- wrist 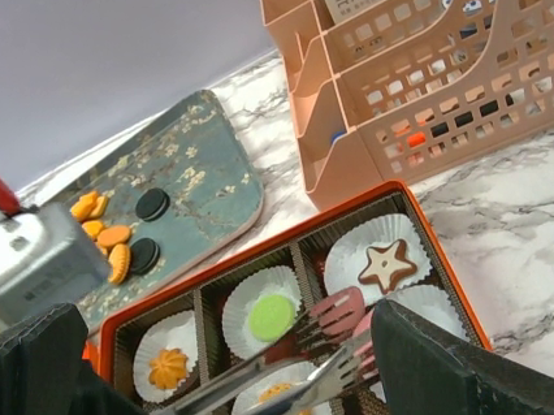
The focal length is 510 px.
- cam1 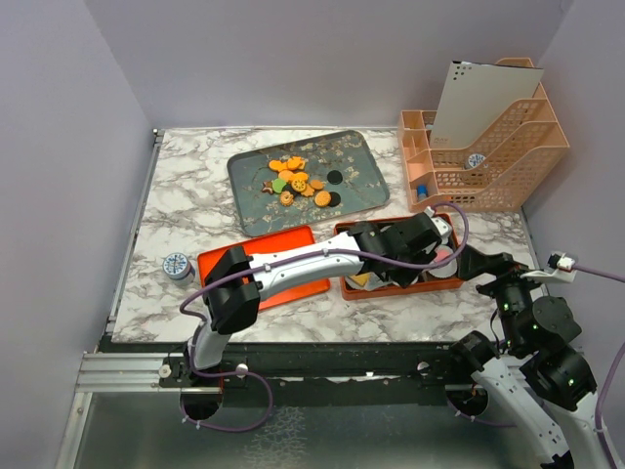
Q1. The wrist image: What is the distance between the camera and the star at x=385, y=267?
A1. 433 mm

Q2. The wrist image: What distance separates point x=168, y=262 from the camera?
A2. 582 mm

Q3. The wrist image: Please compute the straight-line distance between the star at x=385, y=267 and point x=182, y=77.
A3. 490 mm

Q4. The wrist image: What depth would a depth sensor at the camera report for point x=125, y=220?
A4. 672 mm

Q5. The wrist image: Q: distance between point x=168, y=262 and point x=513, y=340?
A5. 367 mm

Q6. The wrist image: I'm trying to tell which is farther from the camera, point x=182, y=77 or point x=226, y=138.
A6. point x=182, y=77

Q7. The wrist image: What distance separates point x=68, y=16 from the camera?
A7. 695 mm

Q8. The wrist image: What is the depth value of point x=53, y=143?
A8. 850 mm

